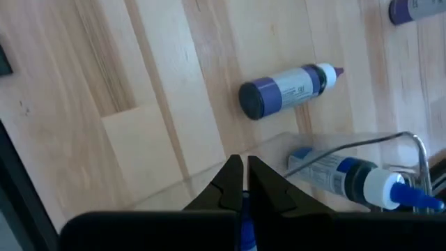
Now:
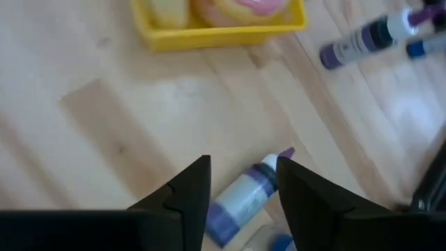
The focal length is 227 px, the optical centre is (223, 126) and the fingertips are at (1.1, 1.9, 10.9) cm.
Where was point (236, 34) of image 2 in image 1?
out of view
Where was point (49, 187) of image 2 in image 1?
out of view
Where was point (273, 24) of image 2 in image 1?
out of view
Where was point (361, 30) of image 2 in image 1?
out of view
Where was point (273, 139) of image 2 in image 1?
[328, 56]
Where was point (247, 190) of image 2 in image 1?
[298, 76]
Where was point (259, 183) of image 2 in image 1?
[311, 75]
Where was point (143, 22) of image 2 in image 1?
out of view
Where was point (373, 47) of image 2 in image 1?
out of view
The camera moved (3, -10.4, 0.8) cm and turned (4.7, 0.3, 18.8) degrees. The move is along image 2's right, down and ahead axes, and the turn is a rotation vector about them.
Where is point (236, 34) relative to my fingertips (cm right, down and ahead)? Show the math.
Match in image 1: out of view, so can't triangulate
Depth ~ 19.2 cm
Right of the camera = (x - centre x) * depth / focal length = (236 - 223) * 19.2 / 227 = 1.1 cm
Down from the camera = (y - centre y) * depth / focal length = (34 - 126) * 19.2 / 227 = -7.8 cm
Offset = (right, down, depth) - fingertips = (1.1, -7.8, 19.2) - (1.1, 1.9, 10.9) = (0.0, -9.7, 8.3) cm
Would the fingertips close on that exact spot? no
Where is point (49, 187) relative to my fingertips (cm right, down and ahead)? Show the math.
Match in image 1: out of view, so can't triangulate
Depth ~ 16.8 cm
Right of the camera ~ -13.1 cm
Down from the camera ~ 4.6 cm
Offset = (right, down, depth) - fingertips = (-13.1, 4.6, 16.8) - (1.1, 1.9, 10.9) = (-14.2, 2.7, 5.9) cm
Would the fingertips close on that exact spot? no
